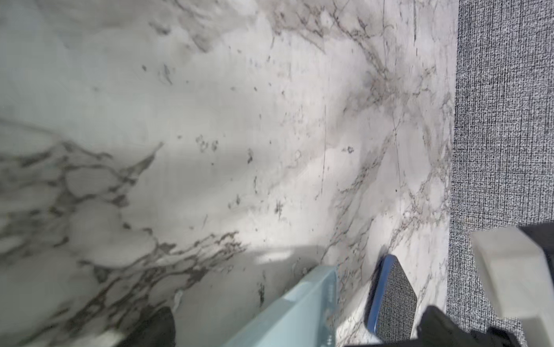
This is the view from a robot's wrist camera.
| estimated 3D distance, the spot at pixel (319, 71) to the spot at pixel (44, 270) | 150 millimetres. |
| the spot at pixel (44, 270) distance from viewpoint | 75 millimetres. |
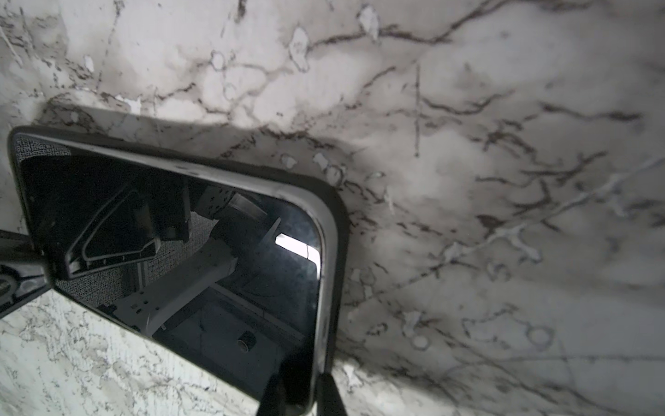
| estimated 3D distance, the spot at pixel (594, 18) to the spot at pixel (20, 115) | 204 millimetres. |
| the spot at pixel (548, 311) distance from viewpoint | 80 millimetres. |
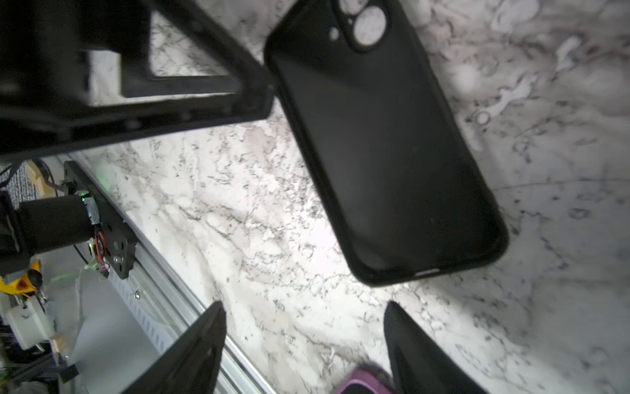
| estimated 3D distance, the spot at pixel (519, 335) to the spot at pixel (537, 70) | 106 millimetres. |
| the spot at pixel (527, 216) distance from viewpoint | 92 millimetres. |
